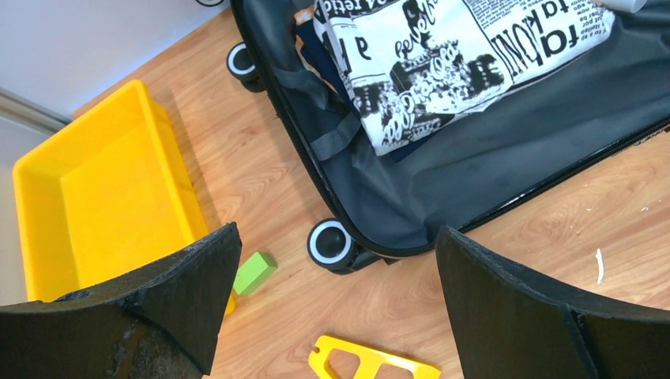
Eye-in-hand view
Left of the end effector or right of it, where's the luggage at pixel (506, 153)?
right
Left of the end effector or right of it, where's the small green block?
left
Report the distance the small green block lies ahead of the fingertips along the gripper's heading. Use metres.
0.100 m
